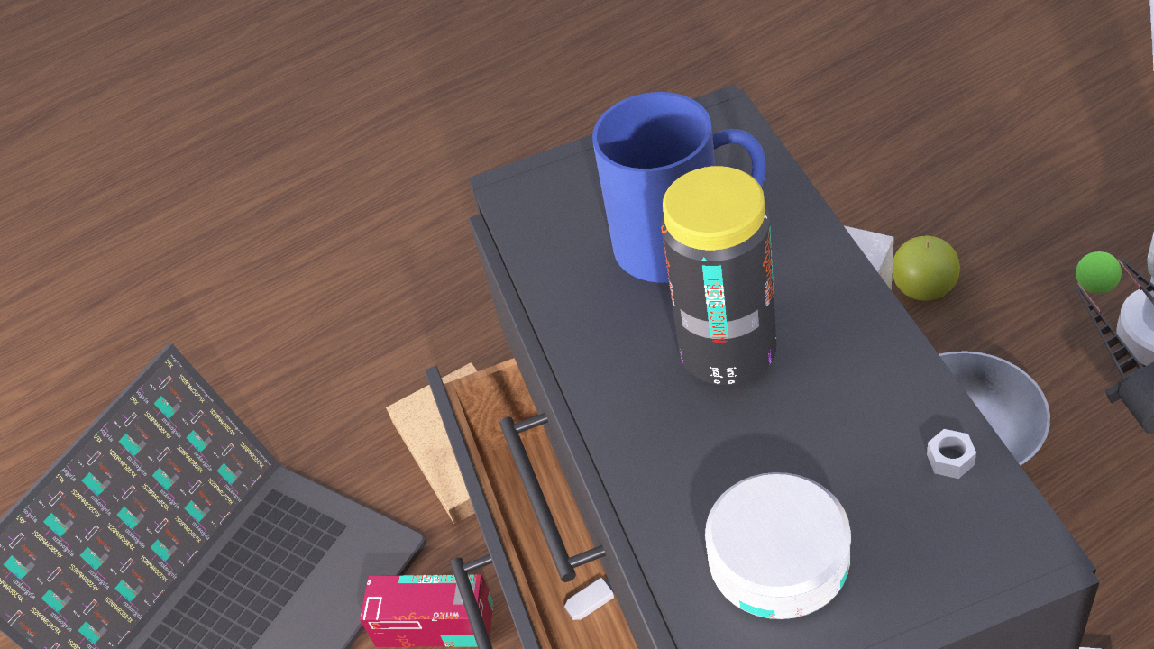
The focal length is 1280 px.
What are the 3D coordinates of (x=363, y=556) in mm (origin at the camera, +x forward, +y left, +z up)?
(1395, 232, -252)

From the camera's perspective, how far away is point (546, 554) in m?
1.171

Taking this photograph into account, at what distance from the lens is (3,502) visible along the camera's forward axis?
1536mm

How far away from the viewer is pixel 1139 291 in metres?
1.440

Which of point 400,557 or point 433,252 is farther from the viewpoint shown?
point 433,252

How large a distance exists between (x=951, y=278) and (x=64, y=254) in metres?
1.203

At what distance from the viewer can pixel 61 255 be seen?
5.949 feet

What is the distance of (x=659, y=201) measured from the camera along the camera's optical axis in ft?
2.897

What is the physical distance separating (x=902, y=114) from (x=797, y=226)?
0.853m

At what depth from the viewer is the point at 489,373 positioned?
3.863 feet

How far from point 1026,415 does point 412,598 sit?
675mm

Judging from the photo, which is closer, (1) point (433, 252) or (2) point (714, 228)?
(2) point (714, 228)

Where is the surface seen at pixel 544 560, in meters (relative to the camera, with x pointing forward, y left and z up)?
(1.168, 0.030, -0.214)

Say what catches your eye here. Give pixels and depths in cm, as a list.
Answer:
- jar (720, 274): 78.5 cm
- ball (1098, 272): 127.6 cm

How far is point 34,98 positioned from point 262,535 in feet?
3.362

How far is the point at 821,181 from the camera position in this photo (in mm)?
1679

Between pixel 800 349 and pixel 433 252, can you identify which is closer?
pixel 800 349

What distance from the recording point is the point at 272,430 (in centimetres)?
154.6
